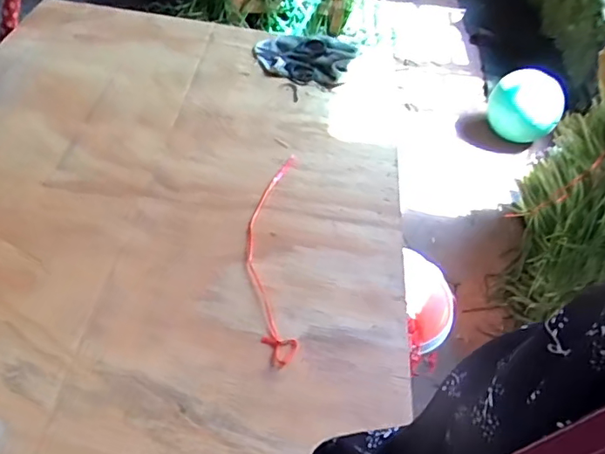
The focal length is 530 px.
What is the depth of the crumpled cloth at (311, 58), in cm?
83.6
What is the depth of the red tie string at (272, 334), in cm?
59.3
